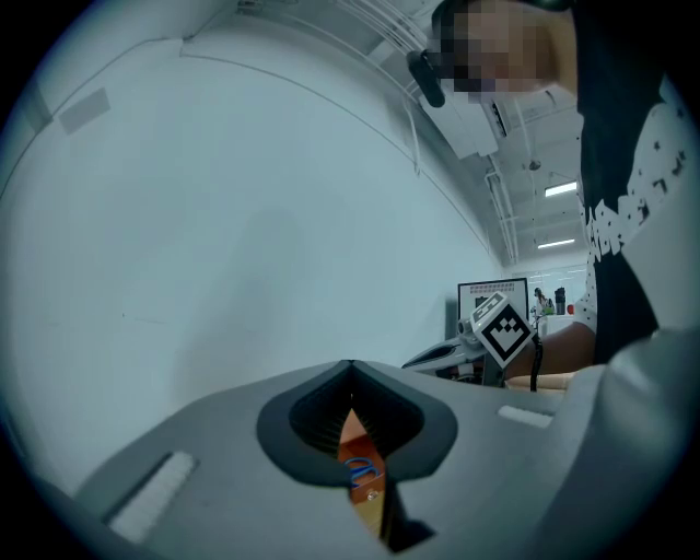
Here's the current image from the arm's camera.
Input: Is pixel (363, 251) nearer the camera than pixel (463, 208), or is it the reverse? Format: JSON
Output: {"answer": "pixel (363, 251)"}
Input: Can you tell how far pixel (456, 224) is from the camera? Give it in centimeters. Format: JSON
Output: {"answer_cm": 138.6}
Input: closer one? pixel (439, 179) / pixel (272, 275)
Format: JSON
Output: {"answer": "pixel (272, 275)"}
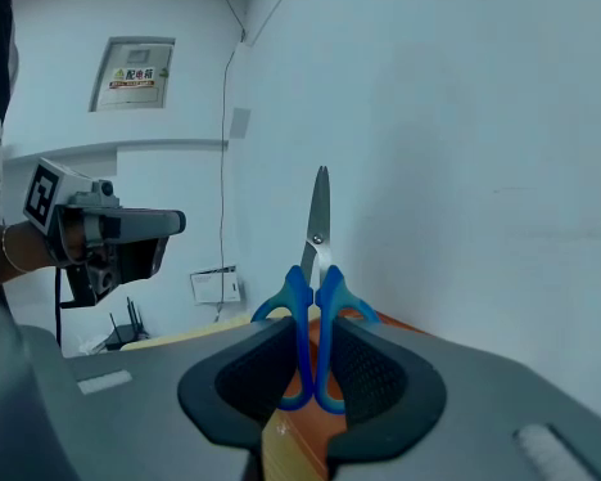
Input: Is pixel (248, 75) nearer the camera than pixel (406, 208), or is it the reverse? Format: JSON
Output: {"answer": "pixel (406, 208)"}
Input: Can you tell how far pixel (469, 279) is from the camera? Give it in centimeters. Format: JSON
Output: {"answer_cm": 26.3}
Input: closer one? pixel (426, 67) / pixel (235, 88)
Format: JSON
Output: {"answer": "pixel (426, 67)"}
